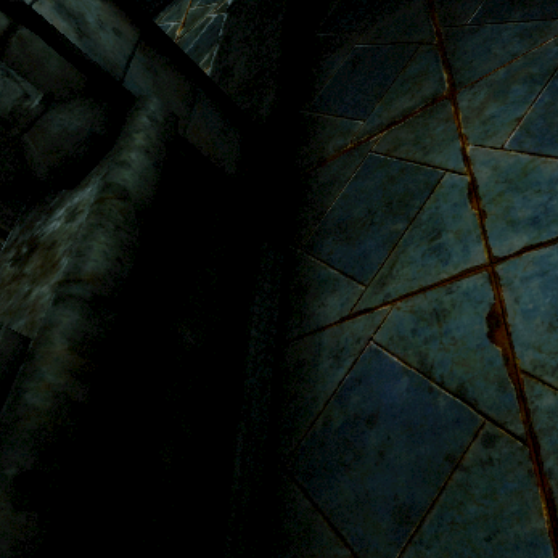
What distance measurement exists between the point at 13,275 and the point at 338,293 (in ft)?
3.66

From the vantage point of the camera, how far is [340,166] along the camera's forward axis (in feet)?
8.06

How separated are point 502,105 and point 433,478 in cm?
142

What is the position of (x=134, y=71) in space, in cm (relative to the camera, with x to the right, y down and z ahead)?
(-58, -86, 221)

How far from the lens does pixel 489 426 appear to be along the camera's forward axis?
1.35 metres

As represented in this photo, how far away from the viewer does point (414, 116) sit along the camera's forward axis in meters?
2.26

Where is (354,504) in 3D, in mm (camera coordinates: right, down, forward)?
(233, 662, 1525)

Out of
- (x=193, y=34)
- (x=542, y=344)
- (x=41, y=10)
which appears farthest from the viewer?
(x=193, y=34)

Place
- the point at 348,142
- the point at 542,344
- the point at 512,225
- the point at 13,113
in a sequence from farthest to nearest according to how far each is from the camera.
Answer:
the point at 348,142
the point at 13,113
the point at 512,225
the point at 542,344

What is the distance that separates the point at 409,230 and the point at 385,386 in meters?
0.62

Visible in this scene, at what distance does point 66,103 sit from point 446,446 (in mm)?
1657

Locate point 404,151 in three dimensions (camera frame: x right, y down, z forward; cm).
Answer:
(56, -56, 218)

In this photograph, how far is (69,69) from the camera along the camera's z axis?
1.91 m

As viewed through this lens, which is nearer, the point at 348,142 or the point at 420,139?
the point at 420,139

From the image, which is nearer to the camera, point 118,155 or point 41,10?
point 118,155

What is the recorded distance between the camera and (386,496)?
1.47 metres

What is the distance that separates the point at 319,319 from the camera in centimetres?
202

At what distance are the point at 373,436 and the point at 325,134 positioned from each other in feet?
5.35

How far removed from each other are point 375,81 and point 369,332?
145cm

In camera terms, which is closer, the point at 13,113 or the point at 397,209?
the point at 13,113

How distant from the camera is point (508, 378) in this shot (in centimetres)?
138

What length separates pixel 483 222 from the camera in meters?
1.70

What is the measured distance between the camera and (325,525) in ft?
5.12
